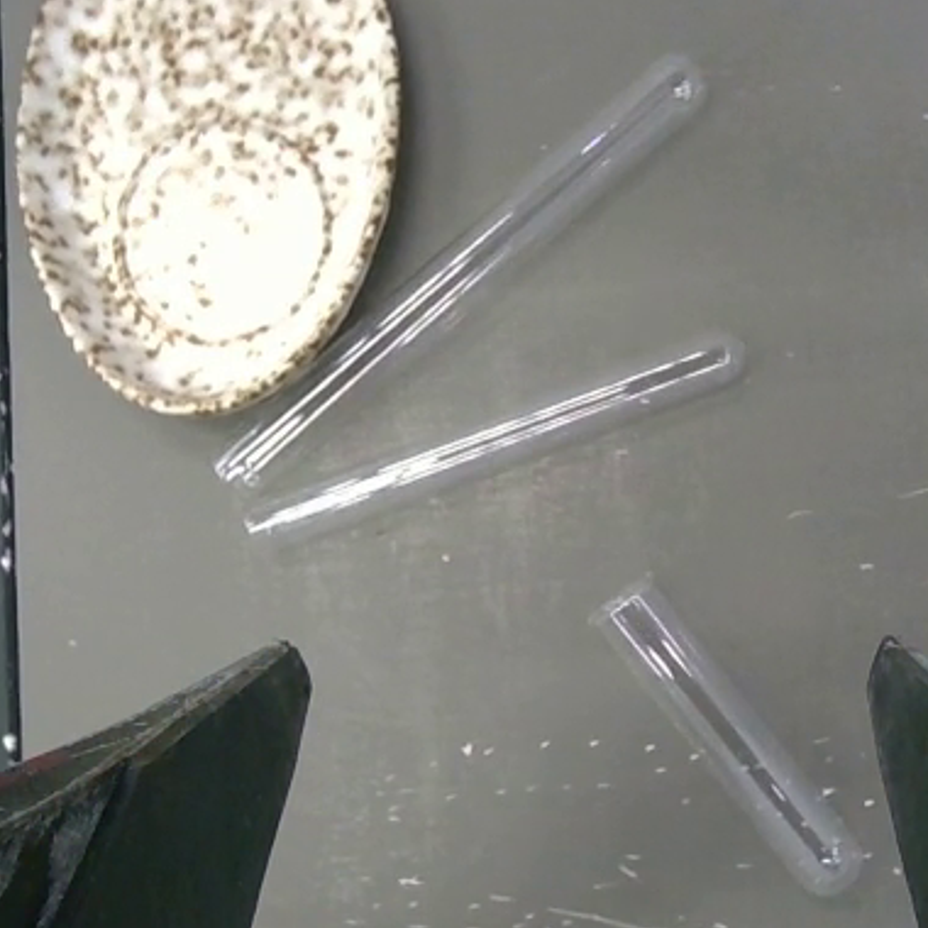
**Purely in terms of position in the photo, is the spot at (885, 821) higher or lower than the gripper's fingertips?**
lower

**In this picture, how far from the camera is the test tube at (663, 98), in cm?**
around 28.2 centimetres

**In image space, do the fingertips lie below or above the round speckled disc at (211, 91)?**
below

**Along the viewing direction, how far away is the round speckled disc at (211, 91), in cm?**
around 28.3 centimetres

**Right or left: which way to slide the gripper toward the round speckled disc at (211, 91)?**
left

